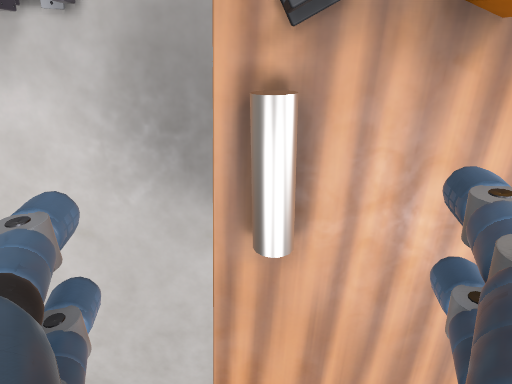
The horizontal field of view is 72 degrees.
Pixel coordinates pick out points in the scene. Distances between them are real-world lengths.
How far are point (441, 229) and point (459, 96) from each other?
119mm

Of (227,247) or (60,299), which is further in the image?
(227,247)

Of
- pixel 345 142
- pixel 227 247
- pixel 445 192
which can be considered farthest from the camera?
pixel 227 247

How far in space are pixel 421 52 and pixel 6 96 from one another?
116.3 centimetres

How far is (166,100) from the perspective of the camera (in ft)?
3.40

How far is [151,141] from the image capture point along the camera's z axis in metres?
1.08

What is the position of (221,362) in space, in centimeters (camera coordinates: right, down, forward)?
(-3.7, 18.5, 37.9)

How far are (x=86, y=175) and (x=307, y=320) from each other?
0.98 m

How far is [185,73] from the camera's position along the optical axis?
100.8 centimetres

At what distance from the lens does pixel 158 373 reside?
4.730 ft

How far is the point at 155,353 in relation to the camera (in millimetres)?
1401

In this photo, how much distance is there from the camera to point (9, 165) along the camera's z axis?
1.11 meters

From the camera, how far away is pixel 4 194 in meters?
1.14

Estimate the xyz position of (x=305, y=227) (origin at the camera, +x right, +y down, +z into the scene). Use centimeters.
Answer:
(4.5, 3.2, 31.9)

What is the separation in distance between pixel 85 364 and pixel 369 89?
0.26 metres

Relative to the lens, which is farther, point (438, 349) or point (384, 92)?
point (438, 349)

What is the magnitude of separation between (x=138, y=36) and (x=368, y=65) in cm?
88.2

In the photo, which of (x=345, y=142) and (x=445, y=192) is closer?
(x=445, y=192)

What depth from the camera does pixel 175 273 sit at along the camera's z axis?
1261 mm

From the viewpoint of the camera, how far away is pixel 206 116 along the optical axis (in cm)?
105.4

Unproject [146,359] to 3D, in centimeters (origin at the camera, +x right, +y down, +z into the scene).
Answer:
(-44.2, 67.7, 141.3)

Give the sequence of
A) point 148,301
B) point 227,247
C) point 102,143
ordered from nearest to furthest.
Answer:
1. point 227,247
2. point 102,143
3. point 148,301

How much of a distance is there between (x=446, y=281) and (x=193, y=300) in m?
1.27
